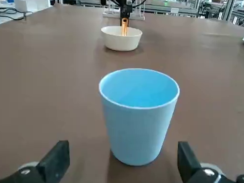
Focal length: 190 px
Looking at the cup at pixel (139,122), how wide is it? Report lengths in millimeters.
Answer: Roughly 66 mm.
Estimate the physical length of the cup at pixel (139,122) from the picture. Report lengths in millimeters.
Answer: Roughly 101 mm.
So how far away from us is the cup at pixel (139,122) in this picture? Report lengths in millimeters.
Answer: Roughly 156 mm.
